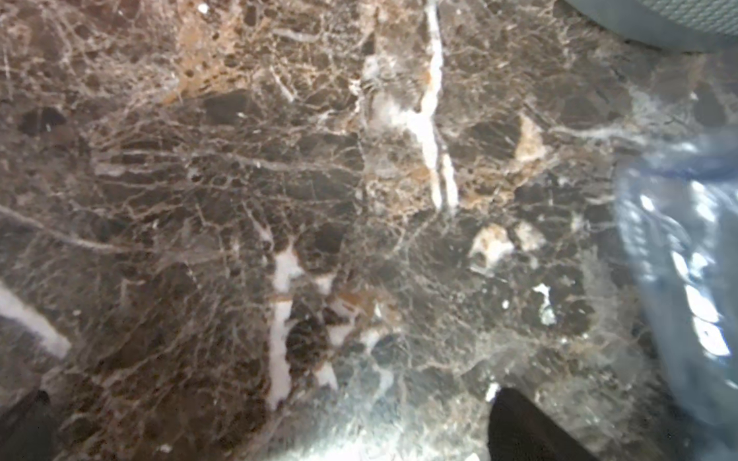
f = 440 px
Range to point (304, 451)? Answer in a sentence.
I'd say 12.7 centimetres.
Please report the distance between the lens and point (515, 185). Answer in a sentence.
It's about 15.8 centimetres away.
What's the range from the camera to point (502, 84)? Tell me briefly.
About 15.5 centimetres.
